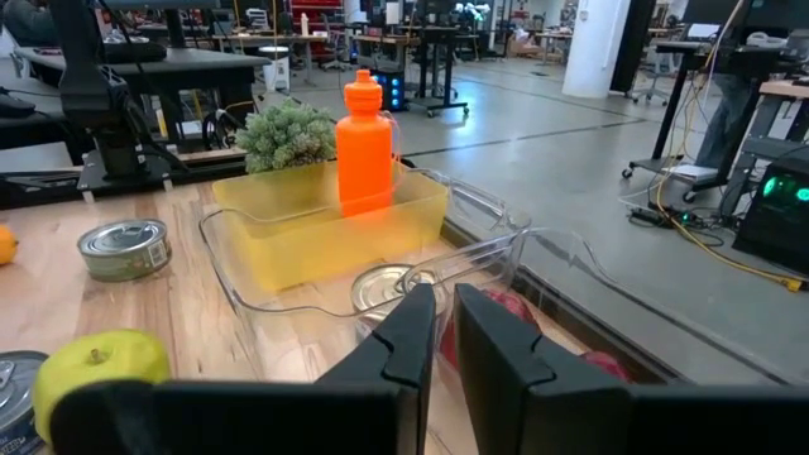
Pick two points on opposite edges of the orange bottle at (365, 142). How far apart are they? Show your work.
True size ~ 7.2 cm
Opposite edges: (336, 142), (392, 142)
Size in pixels = 392 - 336 = 56 px
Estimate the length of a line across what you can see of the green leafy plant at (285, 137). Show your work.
True size ~ 8.6 cm
Opposite edges: (280, 106), (290, 166)
Size in pixels = sqrt((290 - 280)**2 + (166 - 106)**2) = 61 px
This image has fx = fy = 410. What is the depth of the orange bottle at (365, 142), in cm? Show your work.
Depth = focal length * true size / size in pixels = 410 * 7.2 / 56 = 52.7 cm
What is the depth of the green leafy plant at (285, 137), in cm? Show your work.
Depth = focal length * true size / size in pixels = 410 * 8.6 / 61 = 57.8 cm
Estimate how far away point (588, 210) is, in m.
2.725
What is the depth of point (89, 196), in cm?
61.3
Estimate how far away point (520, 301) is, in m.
0.284
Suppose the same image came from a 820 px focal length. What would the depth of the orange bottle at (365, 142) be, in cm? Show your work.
Depth = focal length * true size / size in pixels = 820 * 7.2 / 56 = 105.4 cm
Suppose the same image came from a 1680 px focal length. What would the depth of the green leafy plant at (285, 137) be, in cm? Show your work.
Depth = focal length * true size / size in pixels = 1680 * 8.6 / 61 = 236.9 cm
